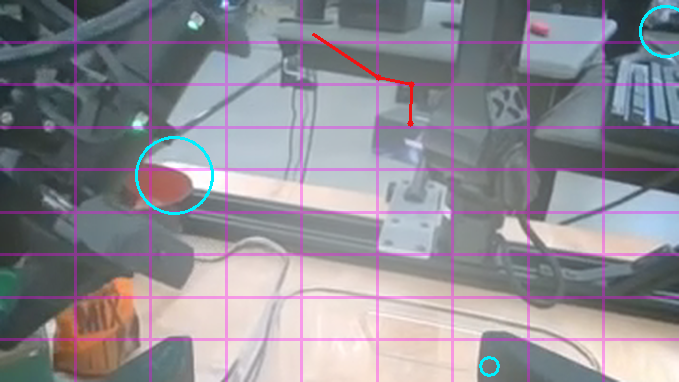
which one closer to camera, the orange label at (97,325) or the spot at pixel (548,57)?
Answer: The orange label at (97,325).
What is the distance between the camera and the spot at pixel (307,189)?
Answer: 29.2 inches.
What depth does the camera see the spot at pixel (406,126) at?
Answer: 133.1 inches.
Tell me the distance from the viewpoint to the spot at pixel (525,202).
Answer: 22.3 inches.
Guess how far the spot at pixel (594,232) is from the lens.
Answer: 27.2 inches.
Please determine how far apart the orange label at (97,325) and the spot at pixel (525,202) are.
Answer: 14.8 inches.
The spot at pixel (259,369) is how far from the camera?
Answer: 17.4 inches.
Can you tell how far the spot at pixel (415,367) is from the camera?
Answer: 18.3 inches.
